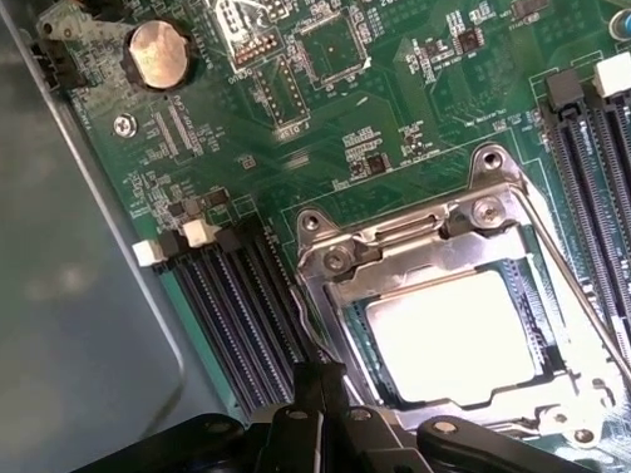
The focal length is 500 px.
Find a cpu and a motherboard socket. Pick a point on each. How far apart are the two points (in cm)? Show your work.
Cpu: pixel (450, 339), depth ≈ 15.1 cm
Motherboard socket: pixel (413, 237), depth ≈ 14.6 cm
Gap in the image plane ≈ 3.4 cm
Depth gap = 15.1 - 14.6 = 0.5 cm
Distance = √(gap in the image plane² + depth gap²) = √(3.4² + 0.5²) = 3.4 cm
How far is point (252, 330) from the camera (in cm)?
17.7
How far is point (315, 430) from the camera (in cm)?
9.9
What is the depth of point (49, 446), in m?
0.127
